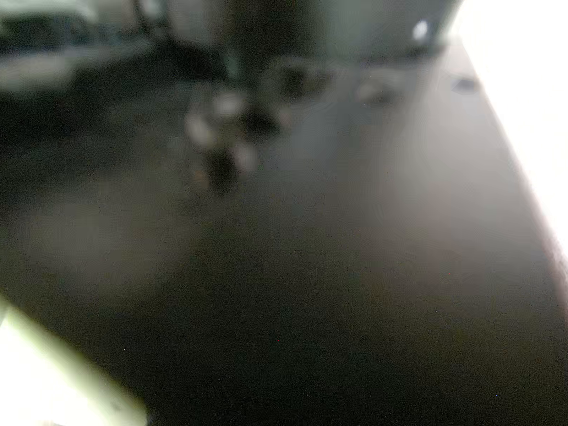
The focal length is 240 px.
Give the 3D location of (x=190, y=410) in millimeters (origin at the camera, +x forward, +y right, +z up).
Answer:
(38, -16, -31)

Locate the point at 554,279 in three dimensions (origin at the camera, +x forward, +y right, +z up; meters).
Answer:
(0.059, 0.066, -0.015)

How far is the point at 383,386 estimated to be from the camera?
0.043m

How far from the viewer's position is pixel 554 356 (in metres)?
0.049

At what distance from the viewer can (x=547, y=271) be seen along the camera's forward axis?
6.0 cm

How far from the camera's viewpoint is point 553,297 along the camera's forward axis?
0.056 m

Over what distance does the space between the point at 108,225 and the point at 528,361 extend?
93 millimetres

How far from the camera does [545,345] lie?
5.1 cm

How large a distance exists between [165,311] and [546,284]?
0.085 metres

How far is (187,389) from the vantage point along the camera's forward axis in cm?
3.9

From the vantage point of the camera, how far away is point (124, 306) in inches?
1.26

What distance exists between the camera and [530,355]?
0.049 meters

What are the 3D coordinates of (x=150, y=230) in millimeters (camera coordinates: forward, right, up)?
(51, -29, -4)

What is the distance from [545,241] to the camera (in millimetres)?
66
